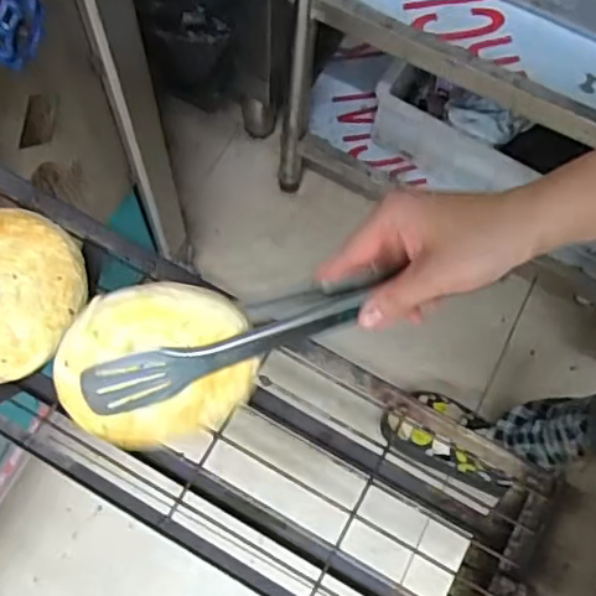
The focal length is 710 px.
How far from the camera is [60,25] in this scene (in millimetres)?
612

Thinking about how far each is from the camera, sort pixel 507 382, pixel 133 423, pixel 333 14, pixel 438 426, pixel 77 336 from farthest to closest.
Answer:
pixel 507 382
pixel 333 14
pixel 438 426
pixel 133 423
pixel 77 336

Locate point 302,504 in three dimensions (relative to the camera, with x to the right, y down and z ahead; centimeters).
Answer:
(0.6, 24.3, 84.0)

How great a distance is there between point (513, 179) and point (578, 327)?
13.12 inches

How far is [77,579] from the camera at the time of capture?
3.597 ft

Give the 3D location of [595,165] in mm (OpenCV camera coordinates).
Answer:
(161, -72, 392)

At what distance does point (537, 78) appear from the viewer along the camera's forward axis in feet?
2.698

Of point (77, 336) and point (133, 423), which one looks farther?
point (133, 423)

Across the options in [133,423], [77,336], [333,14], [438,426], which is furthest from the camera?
[333,14]

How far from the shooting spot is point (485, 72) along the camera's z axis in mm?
825

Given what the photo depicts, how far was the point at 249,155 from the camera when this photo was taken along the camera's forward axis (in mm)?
1340

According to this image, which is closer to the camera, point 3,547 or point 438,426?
point 438,426

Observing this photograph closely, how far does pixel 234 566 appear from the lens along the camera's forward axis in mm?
465

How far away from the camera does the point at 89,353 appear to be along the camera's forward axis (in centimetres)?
39.5

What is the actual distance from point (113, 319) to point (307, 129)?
2.709ft

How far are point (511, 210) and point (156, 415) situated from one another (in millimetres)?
242

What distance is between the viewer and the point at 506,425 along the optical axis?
1029mm

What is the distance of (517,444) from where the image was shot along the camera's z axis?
3.309 feet

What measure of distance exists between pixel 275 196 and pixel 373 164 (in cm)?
25.1

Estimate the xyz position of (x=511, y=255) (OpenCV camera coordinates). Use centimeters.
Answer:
(12.1, -2.4, 41.0)

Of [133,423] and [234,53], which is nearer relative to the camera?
[133,423]

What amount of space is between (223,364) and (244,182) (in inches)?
36.90

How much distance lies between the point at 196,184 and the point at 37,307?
0.857 m
